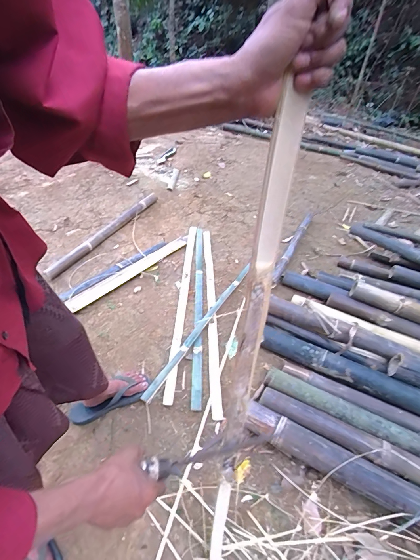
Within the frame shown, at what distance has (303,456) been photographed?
85.6cm

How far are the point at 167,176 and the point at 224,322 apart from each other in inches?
53.47

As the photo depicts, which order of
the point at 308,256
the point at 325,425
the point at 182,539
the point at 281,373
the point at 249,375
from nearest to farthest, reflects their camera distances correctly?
the point at 249,375
the point at 182,539
the point at 325,425
the point at 281,373
the point at 308,256

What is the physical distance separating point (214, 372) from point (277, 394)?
0.770 ft

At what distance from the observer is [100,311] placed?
1292 millimetres

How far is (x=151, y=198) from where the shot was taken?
6.263 ft

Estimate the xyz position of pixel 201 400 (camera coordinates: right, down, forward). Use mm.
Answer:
(-31, 418, 1037)

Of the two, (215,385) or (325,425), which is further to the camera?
(215,385)

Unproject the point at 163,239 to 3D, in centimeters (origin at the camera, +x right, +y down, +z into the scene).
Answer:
(-26.3, -22.7, 168.5)

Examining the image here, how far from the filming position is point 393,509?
78.8 cm

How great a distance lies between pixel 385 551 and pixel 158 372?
0.802 metres

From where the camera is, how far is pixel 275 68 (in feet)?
0.791

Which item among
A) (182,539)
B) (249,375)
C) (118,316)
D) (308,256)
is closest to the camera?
(249,375)

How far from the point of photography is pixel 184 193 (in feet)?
6.741

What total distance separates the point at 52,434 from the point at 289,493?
66.2 cm

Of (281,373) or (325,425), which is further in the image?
(281,373)

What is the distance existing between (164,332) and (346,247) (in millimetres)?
1238

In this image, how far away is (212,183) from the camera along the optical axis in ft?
7.089

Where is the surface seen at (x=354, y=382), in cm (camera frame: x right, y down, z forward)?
(50.8, 36.0, 104.6)

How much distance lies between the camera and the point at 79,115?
268mm

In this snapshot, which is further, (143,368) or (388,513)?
(143,368)

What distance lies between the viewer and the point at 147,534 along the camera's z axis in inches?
30.40

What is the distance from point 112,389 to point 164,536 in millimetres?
428
